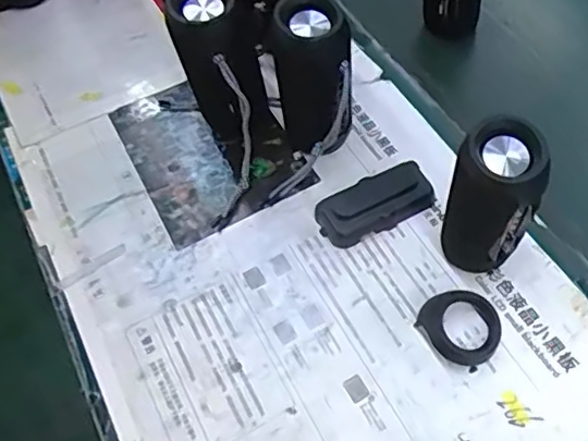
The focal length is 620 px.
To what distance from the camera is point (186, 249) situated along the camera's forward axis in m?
0.583

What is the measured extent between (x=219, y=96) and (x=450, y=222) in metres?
0.250

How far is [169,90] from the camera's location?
0.705 m

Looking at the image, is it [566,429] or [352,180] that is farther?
[352,180]

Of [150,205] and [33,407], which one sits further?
[33,407]

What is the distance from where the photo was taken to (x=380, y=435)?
0.465m

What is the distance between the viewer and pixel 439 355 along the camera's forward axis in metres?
0.486

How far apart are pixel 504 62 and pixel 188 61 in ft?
1.200

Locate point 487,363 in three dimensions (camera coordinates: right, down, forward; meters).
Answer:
(0.152, 0.113, 0.477)

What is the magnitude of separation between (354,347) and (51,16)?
2.014ft

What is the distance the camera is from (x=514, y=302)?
1.651 feet

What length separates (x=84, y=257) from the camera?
599 mm

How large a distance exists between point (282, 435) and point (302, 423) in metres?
0.016

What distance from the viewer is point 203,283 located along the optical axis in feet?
1.842

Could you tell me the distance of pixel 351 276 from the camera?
0.545 metres

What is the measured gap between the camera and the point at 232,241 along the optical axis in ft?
1.924

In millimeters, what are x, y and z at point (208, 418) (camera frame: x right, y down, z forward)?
(-61, 149, 494)

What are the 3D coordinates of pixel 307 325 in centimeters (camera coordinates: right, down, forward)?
(1.3, 8.6, 52.3)

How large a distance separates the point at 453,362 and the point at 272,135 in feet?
0.974

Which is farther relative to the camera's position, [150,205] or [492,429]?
[150,205]

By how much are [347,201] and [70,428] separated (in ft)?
3.791

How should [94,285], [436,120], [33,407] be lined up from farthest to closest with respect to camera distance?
[33,407] > [436,120] > [94,285]

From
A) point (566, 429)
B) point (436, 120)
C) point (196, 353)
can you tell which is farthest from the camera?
point (436, 120)
